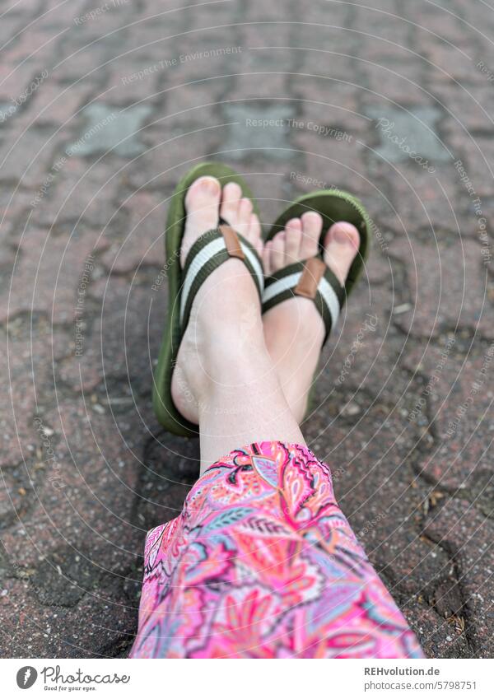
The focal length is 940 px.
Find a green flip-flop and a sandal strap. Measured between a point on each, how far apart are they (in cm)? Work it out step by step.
Green flip-flop: pixel (192, 281), depth ≈ 81.8 cm
Sandal strap: pixel (212, 259), depth ≈ 82.6 cm
Offset in the image plane ≈ 2.6 cm
Depth offset = 82.6 - 81.8 = 0.8 cm
Straight-line distance = √(offset in the image plane² + depth offset²) = √(2.6² + 0.8²) = 2.7 cm
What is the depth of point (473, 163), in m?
1.007
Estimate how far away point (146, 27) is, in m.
1.210
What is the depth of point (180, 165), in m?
1.022
